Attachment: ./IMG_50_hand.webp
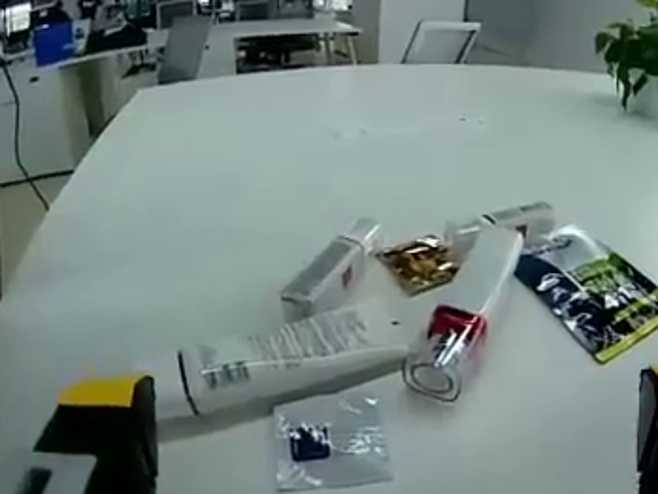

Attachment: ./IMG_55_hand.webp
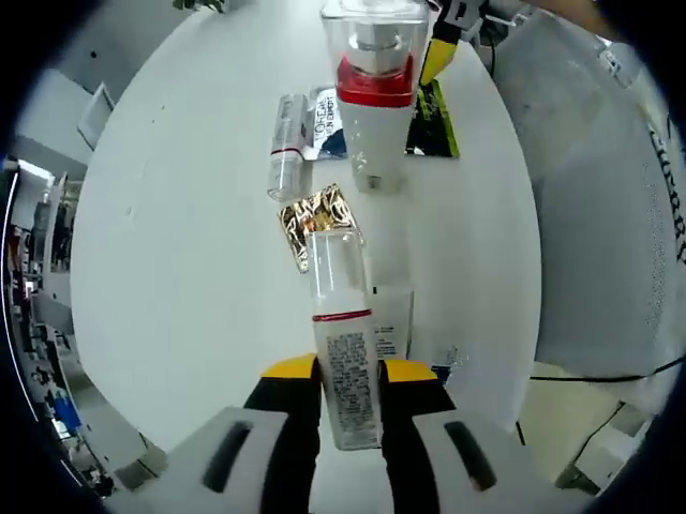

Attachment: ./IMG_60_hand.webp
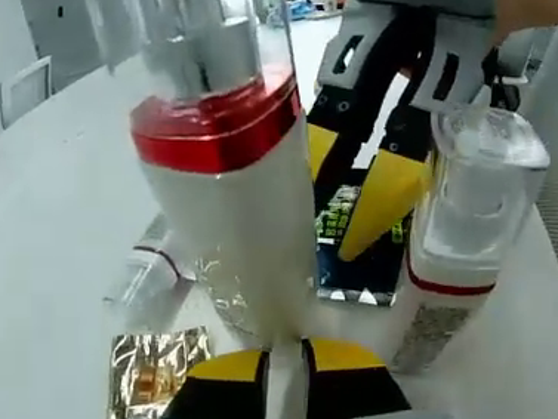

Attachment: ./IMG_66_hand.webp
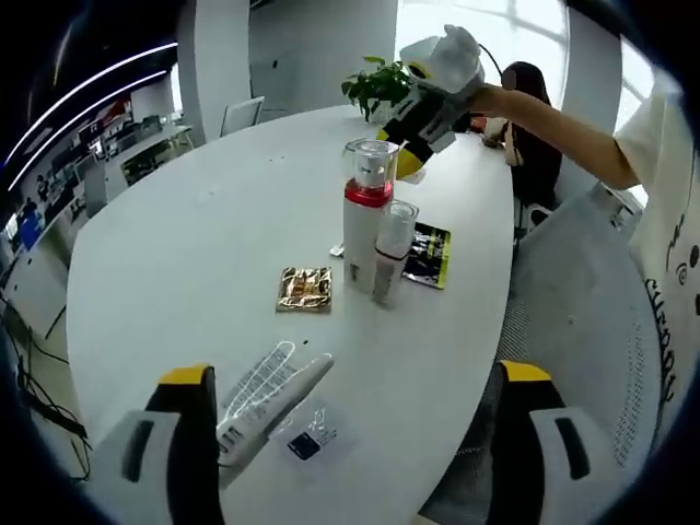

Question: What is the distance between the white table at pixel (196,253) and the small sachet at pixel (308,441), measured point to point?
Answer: 31.7 cm

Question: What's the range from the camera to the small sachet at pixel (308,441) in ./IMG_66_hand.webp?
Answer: 15.4 cm

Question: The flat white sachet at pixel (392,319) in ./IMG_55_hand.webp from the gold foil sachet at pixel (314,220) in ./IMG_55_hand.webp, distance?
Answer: 11.3 cm

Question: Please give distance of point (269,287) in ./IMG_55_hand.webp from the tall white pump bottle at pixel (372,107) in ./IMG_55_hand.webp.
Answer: 17.8 cm

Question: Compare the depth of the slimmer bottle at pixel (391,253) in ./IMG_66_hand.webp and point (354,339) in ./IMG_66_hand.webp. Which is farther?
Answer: Point (354,339) in ./IMG_66_hand.webp

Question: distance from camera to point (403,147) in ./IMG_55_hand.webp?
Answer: 12.9 cm

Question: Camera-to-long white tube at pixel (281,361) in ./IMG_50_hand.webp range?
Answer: 24.3 cm

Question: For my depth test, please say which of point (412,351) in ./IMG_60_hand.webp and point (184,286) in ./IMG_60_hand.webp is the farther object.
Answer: Point (184,286) in ./IMG_60_hand.webp

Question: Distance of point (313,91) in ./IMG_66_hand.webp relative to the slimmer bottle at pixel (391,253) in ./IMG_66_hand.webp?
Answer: 306.4 cm

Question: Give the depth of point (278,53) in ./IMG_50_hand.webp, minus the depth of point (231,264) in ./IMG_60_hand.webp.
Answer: 324.8 cm

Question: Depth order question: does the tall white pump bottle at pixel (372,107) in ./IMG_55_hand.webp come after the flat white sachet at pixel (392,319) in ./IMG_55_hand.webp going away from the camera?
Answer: No

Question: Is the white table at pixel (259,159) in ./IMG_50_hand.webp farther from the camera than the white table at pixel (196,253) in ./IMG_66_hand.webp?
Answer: Yes

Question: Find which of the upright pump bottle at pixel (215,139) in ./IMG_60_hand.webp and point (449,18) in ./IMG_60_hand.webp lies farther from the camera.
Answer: Point (449,18) in ./IMG_60_hand.webp

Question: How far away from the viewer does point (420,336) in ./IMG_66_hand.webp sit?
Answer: 23.5 cm

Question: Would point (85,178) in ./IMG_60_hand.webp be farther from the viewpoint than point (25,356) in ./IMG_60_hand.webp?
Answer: Yes

